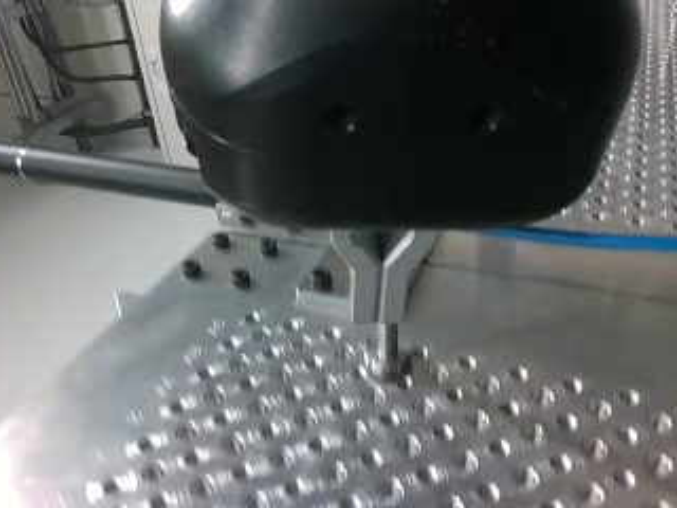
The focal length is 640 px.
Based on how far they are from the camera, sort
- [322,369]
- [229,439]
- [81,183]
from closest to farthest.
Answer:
[229,439] → [322,369] → [81,183]

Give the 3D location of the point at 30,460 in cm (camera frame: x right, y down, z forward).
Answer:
(-11.2, 7.5, 23.2)

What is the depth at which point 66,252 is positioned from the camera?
1709mm

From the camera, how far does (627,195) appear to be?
37.6cm

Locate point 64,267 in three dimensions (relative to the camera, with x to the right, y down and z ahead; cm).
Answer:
(-70.6, 3.6, 165.0)

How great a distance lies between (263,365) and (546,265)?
0.490 ft

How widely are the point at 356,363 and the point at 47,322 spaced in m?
1.375

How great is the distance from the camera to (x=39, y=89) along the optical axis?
213.4cm

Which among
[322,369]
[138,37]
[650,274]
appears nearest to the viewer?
[322,369]

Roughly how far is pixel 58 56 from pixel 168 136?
50.5 cm

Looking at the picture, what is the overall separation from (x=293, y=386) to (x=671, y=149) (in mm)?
312

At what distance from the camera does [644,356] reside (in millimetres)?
261

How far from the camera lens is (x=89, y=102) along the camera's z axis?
216.2 cm

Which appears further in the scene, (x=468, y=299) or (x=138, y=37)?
(x=138, y=37)

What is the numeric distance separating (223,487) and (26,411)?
0.094 metres

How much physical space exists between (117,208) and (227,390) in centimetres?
175.7

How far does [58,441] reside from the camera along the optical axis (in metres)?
0.240

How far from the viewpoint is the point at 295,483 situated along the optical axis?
0.712ft

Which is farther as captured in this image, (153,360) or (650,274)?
(650,274)

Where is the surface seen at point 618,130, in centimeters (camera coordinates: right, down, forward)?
(19.4, -8.6, 45.3)

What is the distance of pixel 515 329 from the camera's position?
0.919 feet

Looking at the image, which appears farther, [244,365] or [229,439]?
[244,365]

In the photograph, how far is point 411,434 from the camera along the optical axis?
232mm
